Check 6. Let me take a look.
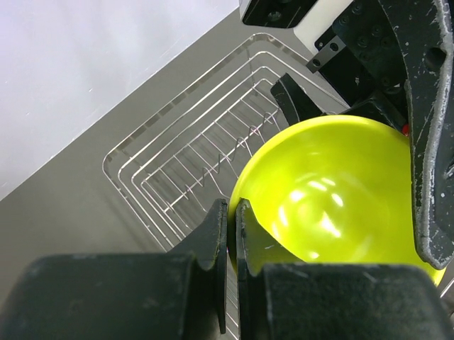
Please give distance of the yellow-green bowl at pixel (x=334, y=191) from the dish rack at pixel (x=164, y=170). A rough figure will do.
approx. 337mm
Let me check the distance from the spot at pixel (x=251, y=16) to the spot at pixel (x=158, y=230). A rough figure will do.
approx. 348mm
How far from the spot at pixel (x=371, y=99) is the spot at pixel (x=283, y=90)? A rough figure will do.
approx. 61mm
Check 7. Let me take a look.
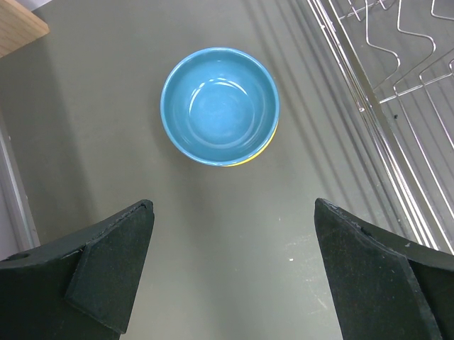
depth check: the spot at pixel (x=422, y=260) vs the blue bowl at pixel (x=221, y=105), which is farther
the blue bowl at pixel (x=221, y=105)
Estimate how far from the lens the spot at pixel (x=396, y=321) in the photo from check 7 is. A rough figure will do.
approx. 73mm
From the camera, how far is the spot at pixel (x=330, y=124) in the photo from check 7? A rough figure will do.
approx. 333mm
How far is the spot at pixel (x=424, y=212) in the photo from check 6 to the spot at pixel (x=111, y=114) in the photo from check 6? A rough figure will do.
approx. 527mm
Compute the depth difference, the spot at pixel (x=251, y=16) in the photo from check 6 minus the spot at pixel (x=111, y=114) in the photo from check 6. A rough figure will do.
approx. -346mm
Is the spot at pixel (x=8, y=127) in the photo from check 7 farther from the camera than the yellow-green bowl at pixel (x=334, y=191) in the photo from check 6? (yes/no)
yes
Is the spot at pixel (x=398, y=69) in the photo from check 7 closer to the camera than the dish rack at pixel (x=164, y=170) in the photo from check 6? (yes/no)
yes
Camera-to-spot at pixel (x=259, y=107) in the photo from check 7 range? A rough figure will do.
approx. 296mm
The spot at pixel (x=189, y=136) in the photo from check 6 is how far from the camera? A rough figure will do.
approx. 483mm
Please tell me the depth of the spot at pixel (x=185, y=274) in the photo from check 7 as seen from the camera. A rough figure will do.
approx. 350mm
